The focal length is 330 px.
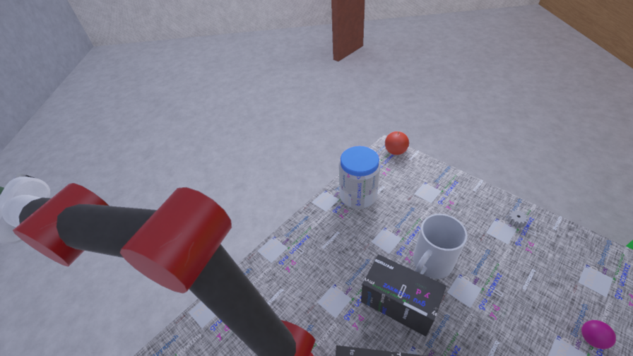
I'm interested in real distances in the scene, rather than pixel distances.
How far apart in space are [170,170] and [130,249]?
2187 mm

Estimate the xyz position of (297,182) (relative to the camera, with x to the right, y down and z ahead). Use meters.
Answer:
(-0.119, 0.029, 2.108)

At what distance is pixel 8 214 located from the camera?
409mm

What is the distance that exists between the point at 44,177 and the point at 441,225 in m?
2.693

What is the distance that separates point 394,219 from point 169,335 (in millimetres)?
498

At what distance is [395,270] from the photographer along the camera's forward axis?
57.7 centimetres

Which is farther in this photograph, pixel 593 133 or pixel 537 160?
pixel 593 133

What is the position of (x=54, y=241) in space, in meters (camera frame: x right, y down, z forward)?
(-0.260, 0.063, 0.330)

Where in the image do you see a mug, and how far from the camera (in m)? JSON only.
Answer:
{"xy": [441, 236], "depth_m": 0.662}

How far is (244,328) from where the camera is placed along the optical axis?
1.150 ft

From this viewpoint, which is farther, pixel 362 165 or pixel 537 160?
pixel 537 160

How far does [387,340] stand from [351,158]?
13.77 inches

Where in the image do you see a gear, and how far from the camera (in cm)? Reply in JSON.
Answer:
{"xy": [517, 219], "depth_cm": 69.8}

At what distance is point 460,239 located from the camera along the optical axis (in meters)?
0.609

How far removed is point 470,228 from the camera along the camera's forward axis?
0.712 meters

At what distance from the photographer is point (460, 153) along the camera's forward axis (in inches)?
86.27

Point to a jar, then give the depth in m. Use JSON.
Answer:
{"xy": [359, 176], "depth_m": 0.689}

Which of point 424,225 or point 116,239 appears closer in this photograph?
point 116,239

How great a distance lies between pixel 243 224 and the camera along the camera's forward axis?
6.258ft

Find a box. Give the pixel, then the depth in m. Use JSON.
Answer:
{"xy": [403, 294], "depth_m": 0.547}

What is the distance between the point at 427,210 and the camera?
751 mm
